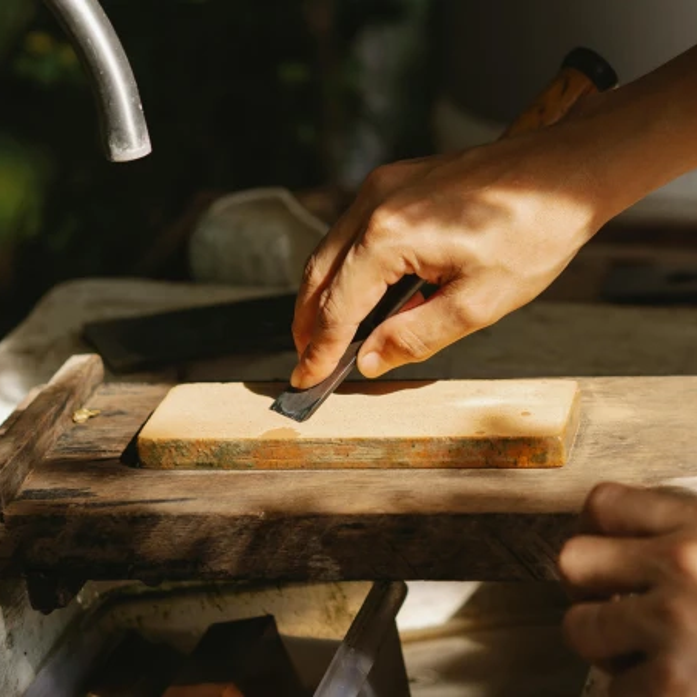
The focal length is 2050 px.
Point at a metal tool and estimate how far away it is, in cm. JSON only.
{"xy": [398, 293], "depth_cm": 80.9}
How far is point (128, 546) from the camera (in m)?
0.736
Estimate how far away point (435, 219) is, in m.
0.783
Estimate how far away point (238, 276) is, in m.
1.094
